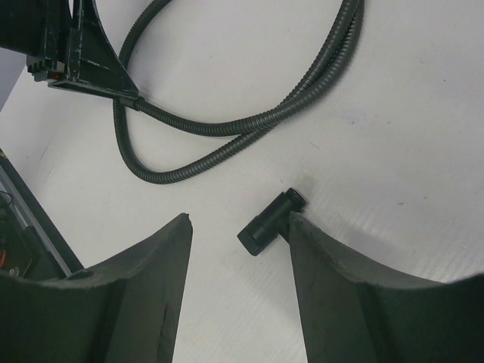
- My fingers vs the hose at pixel column 333, row 58: how far apart, left to right?
A) 8 cm to the right
B) 8 cm to the left
- A
- With 37 cm more along my pointing direction, would I still be short of the hose at pixel column 333, row 58?
A) No
B) Yes
- A
